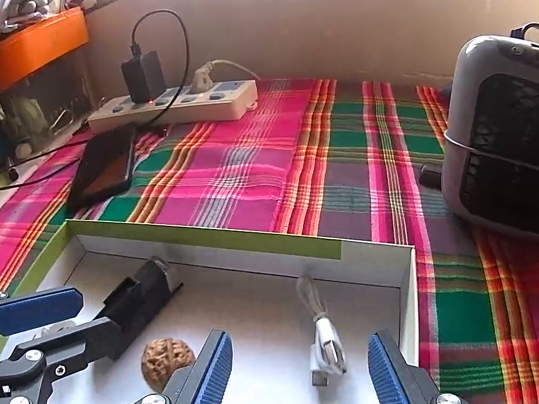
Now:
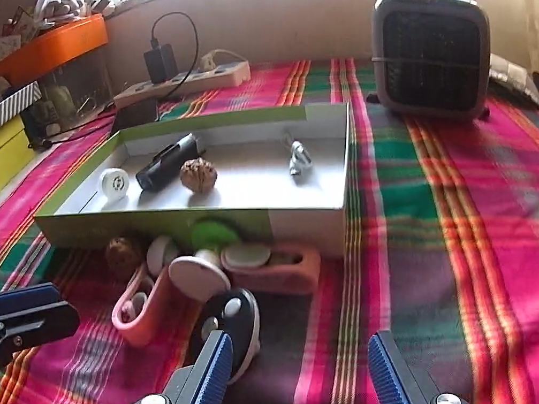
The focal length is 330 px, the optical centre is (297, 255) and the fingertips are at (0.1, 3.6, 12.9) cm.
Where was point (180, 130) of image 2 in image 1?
[145, 238]
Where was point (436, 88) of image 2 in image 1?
[532, 203]
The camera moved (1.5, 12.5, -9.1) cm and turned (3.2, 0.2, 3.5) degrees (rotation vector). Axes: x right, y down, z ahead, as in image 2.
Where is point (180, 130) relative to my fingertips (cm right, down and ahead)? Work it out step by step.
Same point in image 1: (145, 238)
Lens distortion: too large to triangulate
Depth ≈ 28.3 cm
Right of the camera ≈ -11.1 cm
Down from the camera ≈ -11.8 cm
Offset = (right, down, depth) − fingertips = (-11.1, -11.8, 28.3) − (0.1, 3.6, 12.9) = (-11.2, -15.4, 15.4) cm
Is that point where the fingertips would close? no
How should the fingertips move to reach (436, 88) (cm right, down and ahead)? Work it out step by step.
Same point in image 1: (532, 203)
Lens distortion: too large to triangulate
Depth ≈ 26.2 cm
Right of the camera ≈ 13.1 cm
Down from the camera ≈ -15.8 cm
Offset = (right, down, depth) − fingertips = (13.1, -15.8, 26.2) − (0.1, 3.6, 12.9) = (13.0, -19.4, 13.3) cm
Is that point where the fingertips would close? no
